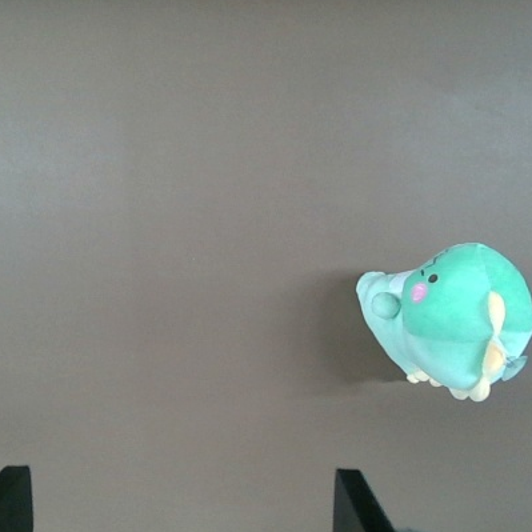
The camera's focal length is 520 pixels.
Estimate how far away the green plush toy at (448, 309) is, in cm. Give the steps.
Actual size ≈ 12.5 cm
Opposite edges: (433, 259), (476, 401)
Size in the image = √((476 − 433)² + (401 − 259)²) = 148 px
Distance from the camera = focal length × actual size / size in the image = 520 × 12.5 / 148 = 43.9 cm
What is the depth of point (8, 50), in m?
0.55
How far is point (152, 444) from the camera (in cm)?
60.7
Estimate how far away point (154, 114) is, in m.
0.56
